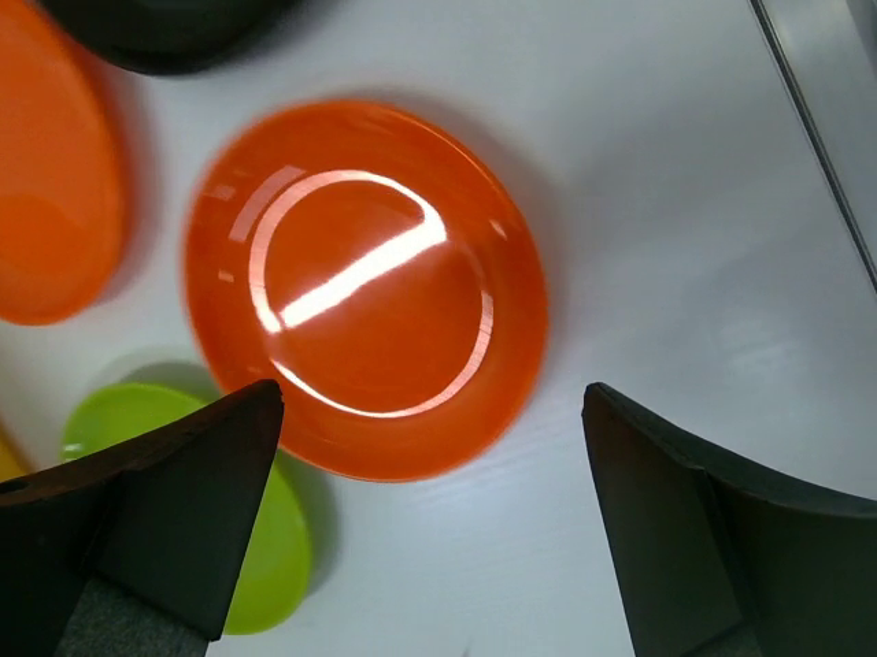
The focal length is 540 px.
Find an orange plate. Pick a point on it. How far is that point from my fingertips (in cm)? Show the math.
Where the fingertips would meet: pixel (429, 393), depth: about 14.9 cm
Orange plate: pixel (363, 273), depth: about 21.5 cm
Forward = object depth - fingertip depth = 21.5 - 14.9 = 6.6 cm
Right of the fingertips: about -2.9 cm
Down from the fingertips: about -4.0 cm
Total distance = sqrt(forward^2 + right^2 + down^2) = sqrt(6.6^2 + (-2.9)^2 + (-4.0)^2) = 8.2 cm
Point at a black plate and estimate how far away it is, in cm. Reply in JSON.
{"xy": [156, 37], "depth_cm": 19.4}
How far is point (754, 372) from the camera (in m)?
0.188
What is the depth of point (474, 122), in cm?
18.7
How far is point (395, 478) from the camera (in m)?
0.232
